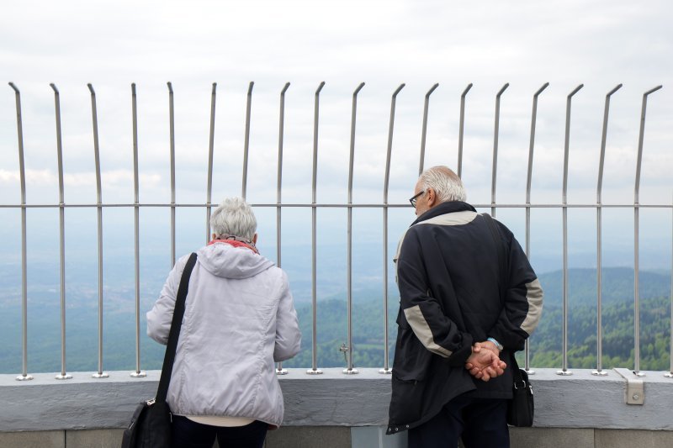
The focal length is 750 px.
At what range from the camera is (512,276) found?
3947 millimetres

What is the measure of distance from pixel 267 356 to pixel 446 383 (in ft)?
2.98

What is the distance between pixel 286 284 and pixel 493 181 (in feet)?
5.88

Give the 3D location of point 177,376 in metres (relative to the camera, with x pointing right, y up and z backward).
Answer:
(-0.78, -0.75, -3.72)

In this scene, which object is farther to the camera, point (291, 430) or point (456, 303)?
point (291, 430)

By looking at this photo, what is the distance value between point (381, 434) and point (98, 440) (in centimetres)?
181

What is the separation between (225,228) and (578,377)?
257 cm

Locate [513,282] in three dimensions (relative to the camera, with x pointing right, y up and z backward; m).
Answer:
(0.92, -0.31, -3.94)

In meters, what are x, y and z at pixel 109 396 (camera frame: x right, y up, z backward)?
(-1.44, -1.10, -4.81)

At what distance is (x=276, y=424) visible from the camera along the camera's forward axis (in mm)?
3789

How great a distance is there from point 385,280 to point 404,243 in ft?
3.54

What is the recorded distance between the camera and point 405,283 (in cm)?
375

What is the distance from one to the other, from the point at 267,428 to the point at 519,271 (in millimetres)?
1534

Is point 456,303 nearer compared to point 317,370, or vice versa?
point 456,303

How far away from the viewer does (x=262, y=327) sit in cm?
371

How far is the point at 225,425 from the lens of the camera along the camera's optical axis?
367 centimetres

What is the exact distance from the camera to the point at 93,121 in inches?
191

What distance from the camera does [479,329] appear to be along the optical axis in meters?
3.81

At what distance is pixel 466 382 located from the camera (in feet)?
12.4

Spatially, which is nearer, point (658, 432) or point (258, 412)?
point (258, 412)

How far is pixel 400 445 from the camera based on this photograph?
4852mm
